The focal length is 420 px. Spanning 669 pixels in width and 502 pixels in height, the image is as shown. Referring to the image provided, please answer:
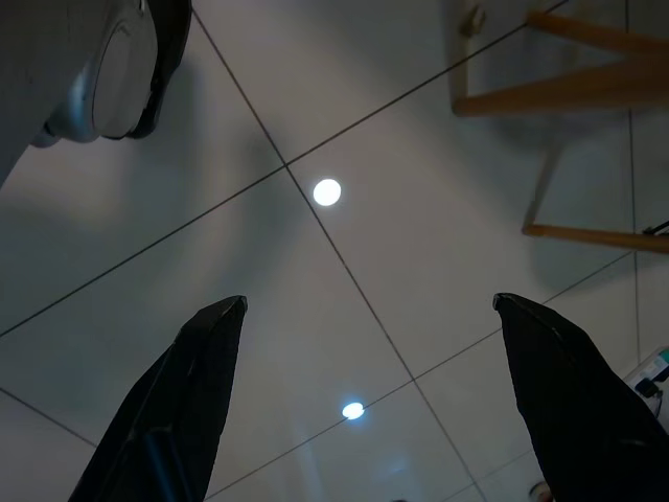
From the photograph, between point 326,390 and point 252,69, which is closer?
point 252,69

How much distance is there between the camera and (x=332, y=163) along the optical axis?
660 millimetres

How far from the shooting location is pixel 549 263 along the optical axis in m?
0.88

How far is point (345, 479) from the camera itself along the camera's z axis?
0.98 meters

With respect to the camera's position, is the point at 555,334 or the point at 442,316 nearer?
the point at 555,334

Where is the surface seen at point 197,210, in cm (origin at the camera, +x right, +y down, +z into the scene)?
(-20.7, -5.3, 63.7)

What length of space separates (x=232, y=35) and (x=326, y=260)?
379 millimetres

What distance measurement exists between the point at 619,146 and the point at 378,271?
1.738 ft

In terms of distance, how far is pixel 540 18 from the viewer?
0.63 meters

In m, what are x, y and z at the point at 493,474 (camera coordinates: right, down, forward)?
(0.429, 0.617, 1.138)

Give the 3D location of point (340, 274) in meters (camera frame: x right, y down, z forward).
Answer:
(0.010, 0.052, 0.767)

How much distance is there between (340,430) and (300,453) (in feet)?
0.32

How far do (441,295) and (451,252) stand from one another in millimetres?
92

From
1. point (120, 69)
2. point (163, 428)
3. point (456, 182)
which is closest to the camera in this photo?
point (163, 428)

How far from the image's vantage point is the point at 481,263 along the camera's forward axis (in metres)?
0.84

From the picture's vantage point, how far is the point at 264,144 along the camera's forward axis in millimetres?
620

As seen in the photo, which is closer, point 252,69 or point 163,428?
point 163,428

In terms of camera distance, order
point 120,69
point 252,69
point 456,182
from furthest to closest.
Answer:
point 456,182
point 252,69
point 120,69

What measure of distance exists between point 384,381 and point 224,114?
2.026 feet

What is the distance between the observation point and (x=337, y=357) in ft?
2.78

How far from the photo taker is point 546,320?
0.300ft

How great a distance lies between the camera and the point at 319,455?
0.93 metres

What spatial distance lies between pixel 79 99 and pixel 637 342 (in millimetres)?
1279
